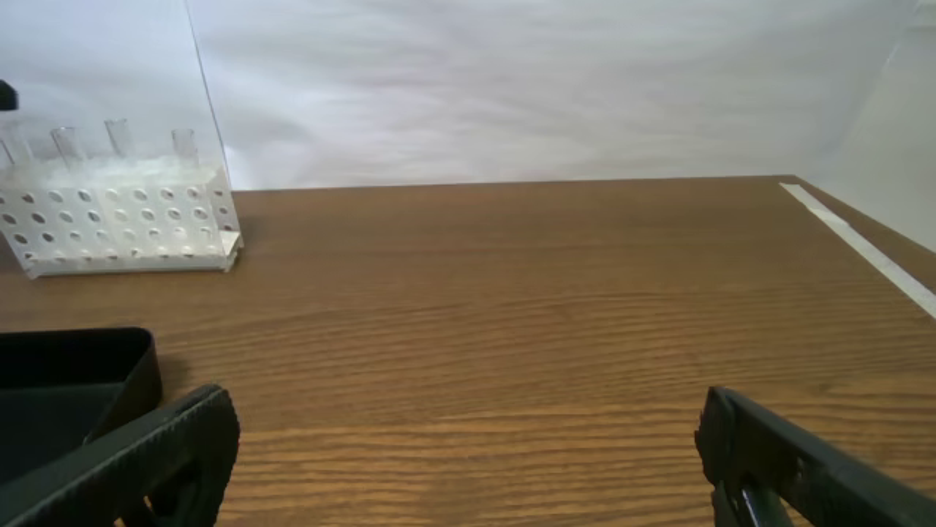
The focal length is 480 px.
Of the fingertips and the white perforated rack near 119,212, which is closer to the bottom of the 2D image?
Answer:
The fingertips.
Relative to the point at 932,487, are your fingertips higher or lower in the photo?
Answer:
Higher.
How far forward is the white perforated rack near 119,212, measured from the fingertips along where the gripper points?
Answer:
Approximately 0.28 meters.
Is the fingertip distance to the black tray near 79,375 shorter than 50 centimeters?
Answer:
yes
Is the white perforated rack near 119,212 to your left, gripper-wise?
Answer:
yes
